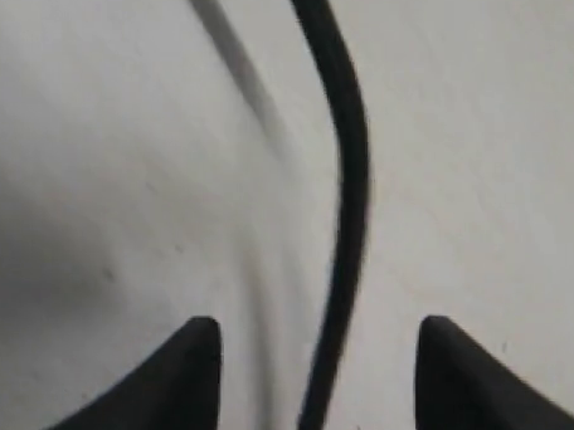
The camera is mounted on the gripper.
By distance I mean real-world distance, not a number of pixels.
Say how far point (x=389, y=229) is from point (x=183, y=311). 0.065 m
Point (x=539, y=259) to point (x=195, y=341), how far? 0.158 m
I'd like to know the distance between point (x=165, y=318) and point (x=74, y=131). 0.049 m
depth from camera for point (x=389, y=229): 0.180 m
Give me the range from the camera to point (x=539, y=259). 0.220 m
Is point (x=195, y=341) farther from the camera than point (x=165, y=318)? no
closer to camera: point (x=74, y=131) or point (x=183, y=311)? point (x=74, y=131)
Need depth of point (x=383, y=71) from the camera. 0.166 m
